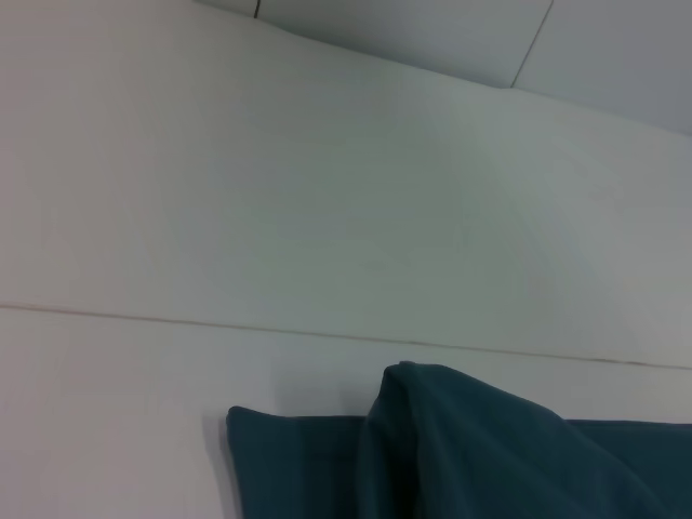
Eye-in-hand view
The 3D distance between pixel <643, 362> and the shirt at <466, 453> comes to 25.2 cm.
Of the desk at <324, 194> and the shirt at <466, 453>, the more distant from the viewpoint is the desk.
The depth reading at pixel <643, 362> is 47.6 cm.
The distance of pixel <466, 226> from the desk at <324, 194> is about 12.7 cm.
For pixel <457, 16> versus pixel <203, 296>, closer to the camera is pixel <203, 296>.
